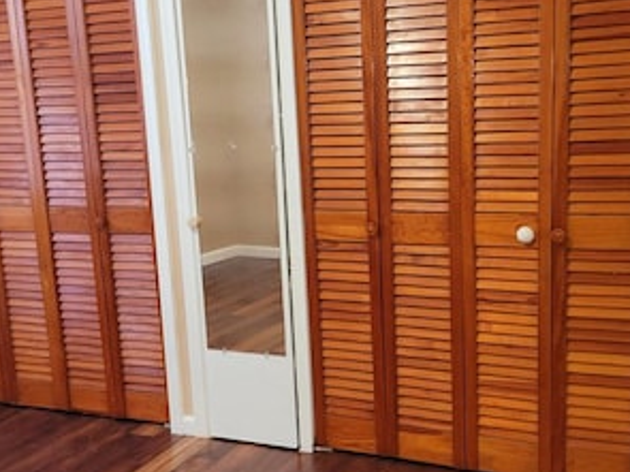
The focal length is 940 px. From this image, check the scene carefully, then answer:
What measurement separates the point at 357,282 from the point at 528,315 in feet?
2.06

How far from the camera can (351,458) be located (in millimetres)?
3523

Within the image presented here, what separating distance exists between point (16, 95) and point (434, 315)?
200 cm

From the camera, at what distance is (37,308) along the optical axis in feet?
13.6

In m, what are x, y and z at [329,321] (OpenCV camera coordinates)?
(0.06, 0.32, 3.52)

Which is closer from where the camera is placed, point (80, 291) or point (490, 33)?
point (490, 33)

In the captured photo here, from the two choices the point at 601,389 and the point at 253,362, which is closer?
the point at 601,389

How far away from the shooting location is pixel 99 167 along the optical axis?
3857 mm

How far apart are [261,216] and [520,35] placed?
44.7 inches

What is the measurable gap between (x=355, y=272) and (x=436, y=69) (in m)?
0.77

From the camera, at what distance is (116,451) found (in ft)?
12.1

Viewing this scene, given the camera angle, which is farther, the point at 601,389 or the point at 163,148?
the point at 163,148

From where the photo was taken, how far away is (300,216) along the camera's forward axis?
3483 mm

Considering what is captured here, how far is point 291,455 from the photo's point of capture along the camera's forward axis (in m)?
3.58

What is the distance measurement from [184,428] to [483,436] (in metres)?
1.25

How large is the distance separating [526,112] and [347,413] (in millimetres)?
1287

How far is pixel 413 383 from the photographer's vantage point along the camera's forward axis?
3407mm

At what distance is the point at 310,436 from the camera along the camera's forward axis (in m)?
3.60

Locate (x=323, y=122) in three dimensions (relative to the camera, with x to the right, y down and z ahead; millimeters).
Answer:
(29, -399, 3394)

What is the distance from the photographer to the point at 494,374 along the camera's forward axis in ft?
10.7

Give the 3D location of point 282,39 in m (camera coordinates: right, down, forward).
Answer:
(-0.12, -0.69, 3.40)
